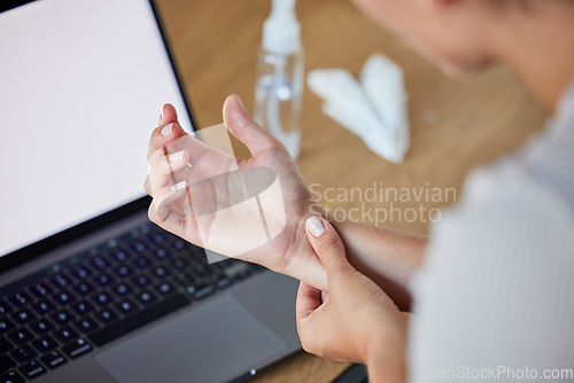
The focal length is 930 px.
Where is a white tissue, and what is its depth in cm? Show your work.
Location: (367, 104)
Edges: (318, 69), (409, 145)
Apparent size = sqrt((409 - 318)**2 + (145 - 69)**2) = 119 px
True size ~ 12.3 cm
Depth = focal length * true size / apparent size = 930 * 12.3 / 119 = 96.1 cm
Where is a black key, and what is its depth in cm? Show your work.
Location: (138, 320)
Edges: (92, 341), (185, 298)
Apparent size = sqrt((185 - 92)**2 + (341 - 298)**2) = 102 px
True size ~ 8.8 cm
Depth = focal length * true size / apparent size = 930 * 8.8 / 102 = 80.2 cm
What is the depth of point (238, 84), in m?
0.992
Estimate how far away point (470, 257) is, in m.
0.537
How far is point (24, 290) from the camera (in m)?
0.806
